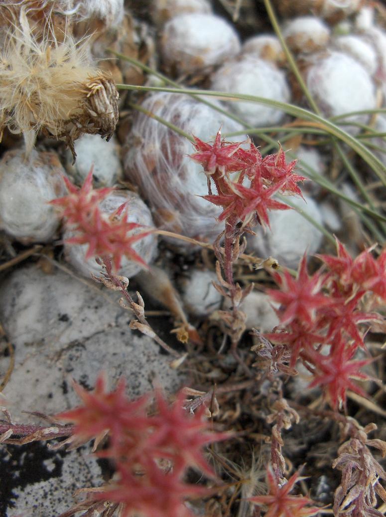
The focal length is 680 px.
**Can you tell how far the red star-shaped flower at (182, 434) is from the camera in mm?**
75mm

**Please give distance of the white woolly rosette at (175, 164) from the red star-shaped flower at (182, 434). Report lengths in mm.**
61mm

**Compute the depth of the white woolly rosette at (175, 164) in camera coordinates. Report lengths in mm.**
124mm

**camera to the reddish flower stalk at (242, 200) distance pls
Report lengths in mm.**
92mm

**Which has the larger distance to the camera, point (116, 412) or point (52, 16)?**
point (52, 16)

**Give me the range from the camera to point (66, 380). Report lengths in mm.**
121mm

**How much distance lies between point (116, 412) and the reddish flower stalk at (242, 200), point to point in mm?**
33mm

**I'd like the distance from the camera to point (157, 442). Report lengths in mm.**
75mm

